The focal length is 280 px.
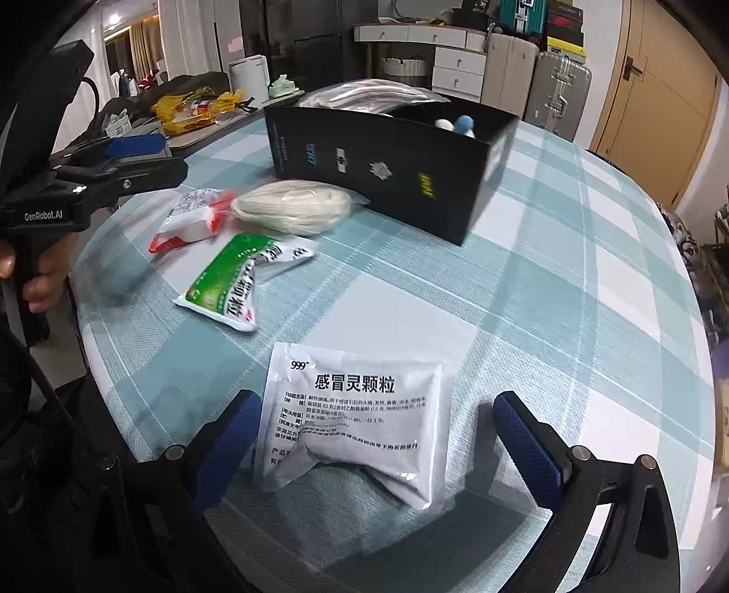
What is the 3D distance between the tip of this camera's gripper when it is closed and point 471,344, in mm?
51

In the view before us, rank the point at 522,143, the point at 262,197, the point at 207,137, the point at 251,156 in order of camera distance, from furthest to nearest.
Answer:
the point at 207,137
the point at 522,143
the point at 251,156
the point at 262,197

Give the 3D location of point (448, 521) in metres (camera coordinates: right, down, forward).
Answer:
(0.028, 0.083, 0.089)

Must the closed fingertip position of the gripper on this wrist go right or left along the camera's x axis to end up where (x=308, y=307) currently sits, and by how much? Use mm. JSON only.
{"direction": "left", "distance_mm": 38}

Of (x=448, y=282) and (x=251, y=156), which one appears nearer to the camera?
(x=448, y=282)

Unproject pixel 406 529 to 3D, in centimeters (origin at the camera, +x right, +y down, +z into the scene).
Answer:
(1.1, 8.5, 8.7)

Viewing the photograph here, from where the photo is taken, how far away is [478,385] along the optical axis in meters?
0.123

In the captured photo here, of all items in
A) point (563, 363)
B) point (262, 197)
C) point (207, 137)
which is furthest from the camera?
point (207, 137)

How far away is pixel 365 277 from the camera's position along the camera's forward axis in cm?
15.7

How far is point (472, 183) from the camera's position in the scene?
13.6 centimetres

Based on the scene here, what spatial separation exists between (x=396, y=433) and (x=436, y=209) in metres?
0.130

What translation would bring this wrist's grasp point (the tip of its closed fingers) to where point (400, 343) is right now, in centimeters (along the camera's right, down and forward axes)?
(1.0, -2.3, 0.6)

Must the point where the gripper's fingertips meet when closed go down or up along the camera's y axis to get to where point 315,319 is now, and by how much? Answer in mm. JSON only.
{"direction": "up", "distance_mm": 35}

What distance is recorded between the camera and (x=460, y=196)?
0.480ft

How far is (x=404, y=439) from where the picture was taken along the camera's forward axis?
0.102 metres

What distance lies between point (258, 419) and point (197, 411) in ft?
0.128

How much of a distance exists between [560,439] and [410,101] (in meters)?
0.236

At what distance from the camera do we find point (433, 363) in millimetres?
125

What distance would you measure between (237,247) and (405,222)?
0.370 ft

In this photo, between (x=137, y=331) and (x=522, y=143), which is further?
(x=522, y=143)

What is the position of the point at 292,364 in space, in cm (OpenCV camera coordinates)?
(-3.9, 2.2, 12.3)

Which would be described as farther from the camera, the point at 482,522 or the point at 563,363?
the point at 563,363

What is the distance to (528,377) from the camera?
125mm

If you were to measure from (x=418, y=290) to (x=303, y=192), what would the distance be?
9.9 cm

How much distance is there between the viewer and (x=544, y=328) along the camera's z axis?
0.141 m

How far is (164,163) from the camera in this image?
0.102m

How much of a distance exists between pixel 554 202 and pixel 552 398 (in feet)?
0.675
